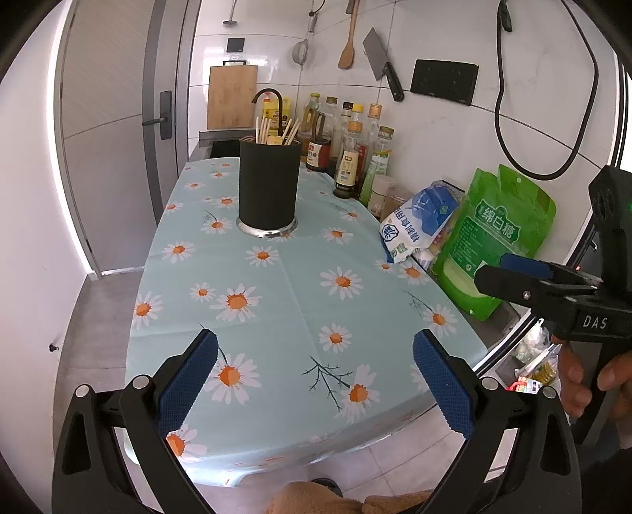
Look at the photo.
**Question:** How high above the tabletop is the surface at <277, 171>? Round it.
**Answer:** Its height is 5 inches.

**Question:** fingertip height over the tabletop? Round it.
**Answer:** The tips are 5 inches up.

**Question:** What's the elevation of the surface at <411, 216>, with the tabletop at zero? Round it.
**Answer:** Its height is 3 inches.

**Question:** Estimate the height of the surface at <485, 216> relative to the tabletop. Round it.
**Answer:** Its height is 6 inches.

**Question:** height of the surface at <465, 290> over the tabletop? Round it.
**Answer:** It's 1 inch up.

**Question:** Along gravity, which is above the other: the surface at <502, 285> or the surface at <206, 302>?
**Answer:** The surface at <502, 285> is higher.

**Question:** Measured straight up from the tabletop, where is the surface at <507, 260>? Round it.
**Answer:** Its height is 6 inches.

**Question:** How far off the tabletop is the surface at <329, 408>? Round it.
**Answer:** Its height is 0 inches.

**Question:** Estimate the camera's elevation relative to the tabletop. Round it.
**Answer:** It's 9 inches up.

